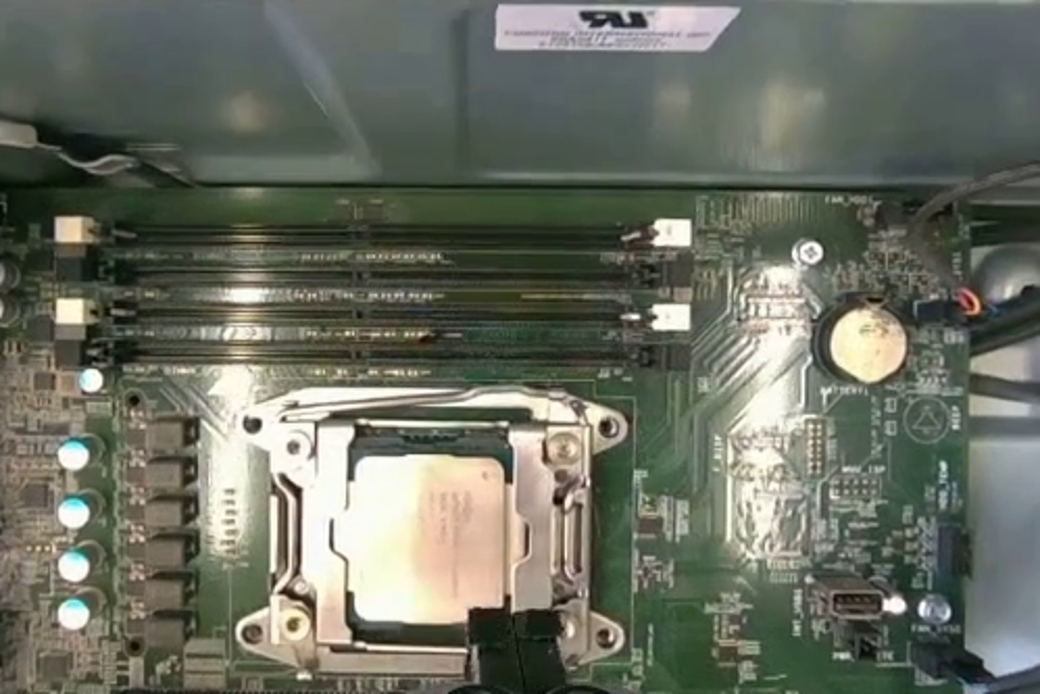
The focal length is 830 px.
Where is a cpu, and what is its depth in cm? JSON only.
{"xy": [426, 536], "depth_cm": 21.1}
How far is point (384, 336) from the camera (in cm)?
21.8
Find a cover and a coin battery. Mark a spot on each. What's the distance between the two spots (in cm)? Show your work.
Cover: pixel (572, 528), depth ≈ 21.2 cm
Coin battery: pixel (865, 340), depth ≈ 21.2 cm
Difference across the image ≈ 9.0 cm
Depth difference = 21.2 - 21.2 = 0.0 cm
Straight-line distance = √(difference across the image² + depth difference²) = √(9.0² + 0.0²) = 9.0 cm
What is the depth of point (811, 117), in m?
0.150
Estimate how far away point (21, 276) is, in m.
0.219
